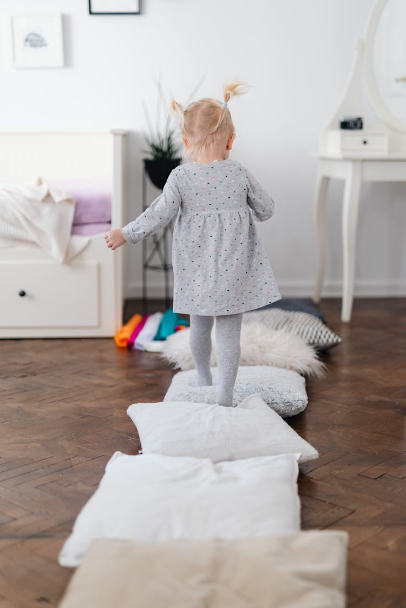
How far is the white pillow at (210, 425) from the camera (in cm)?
143.8
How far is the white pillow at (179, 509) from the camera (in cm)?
112.9
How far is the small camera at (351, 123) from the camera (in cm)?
283.0
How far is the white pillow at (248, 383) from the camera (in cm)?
178.3
